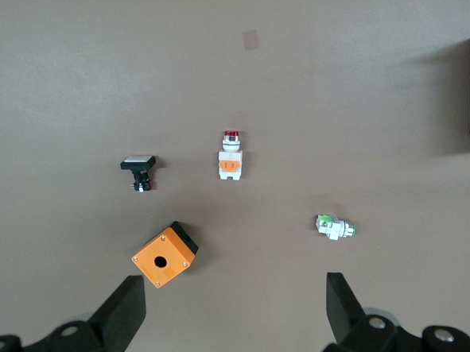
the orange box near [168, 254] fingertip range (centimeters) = 39.1
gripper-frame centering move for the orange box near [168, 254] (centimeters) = 13.9 left, then 12.0 down
